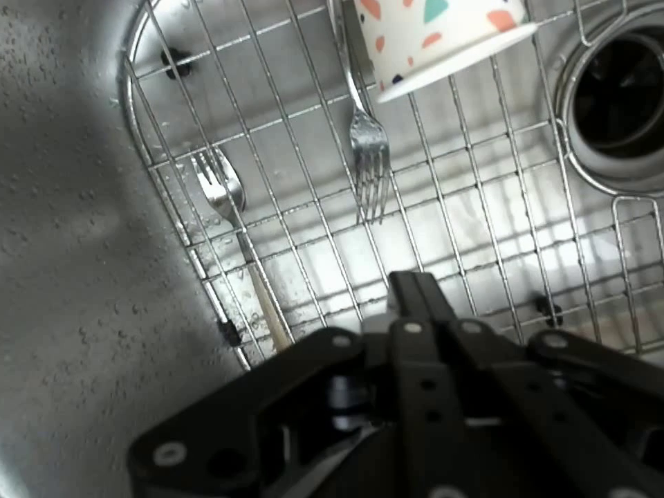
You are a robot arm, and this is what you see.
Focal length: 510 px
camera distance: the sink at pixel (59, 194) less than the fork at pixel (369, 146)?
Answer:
yes
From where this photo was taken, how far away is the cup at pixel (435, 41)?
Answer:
roughly 9.6 inches
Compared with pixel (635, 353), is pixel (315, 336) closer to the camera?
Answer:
yes
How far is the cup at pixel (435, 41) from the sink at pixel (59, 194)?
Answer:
roughly 8.2 inches
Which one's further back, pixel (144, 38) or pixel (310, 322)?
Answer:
pixel (310, 322)
